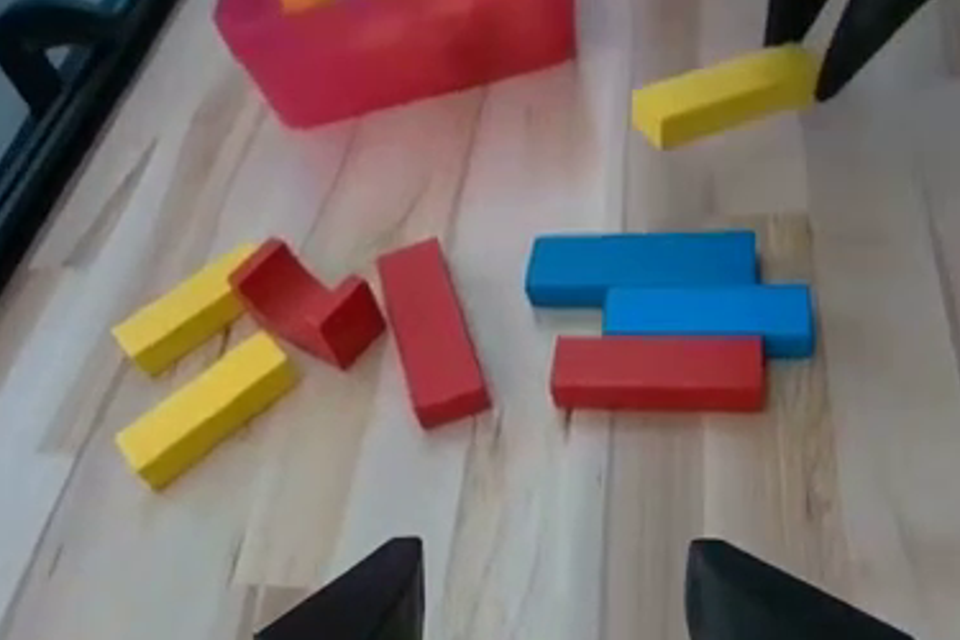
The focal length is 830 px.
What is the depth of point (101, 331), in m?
0.403
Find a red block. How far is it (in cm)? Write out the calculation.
Position in the image: (418, 290)
Opposite edges: (398, 343), (464, 323)
Apparent size = sqrt((464 - 398)^2 + (343 - 323)^2) = 69 px
Physical size ≈ 2.8 cm
Depth = focal length * physical size / apparent size = 830 * 2.8 / 69 = 33.7 cm
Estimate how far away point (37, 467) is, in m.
0.361
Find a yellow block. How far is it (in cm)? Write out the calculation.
Position in the image: (203, 413)
Opposite edges: (131, 467), (283, 353)
Apparent size = sqrt((283 - 131)^2 + (467 - 353)^2) = 190 px
Physical size ≈ 7.5 cm
Depth = focal length * physical size / apparent size = 830 * 7.5 / 190 = 32.8 cm
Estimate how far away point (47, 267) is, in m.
0.440
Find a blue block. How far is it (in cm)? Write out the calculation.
Position in the image: (584, 264)
Opposite edges: (528, 272), (755, 265)
Apparent size = sqrt((755 - 528)^2 + (272 - 265)^2) = 227 px
Physical size ≈ 8.9 cm
Depth = focal length * physical size / apparent size = 830 * 8.9 / 227 = 32.5 cm
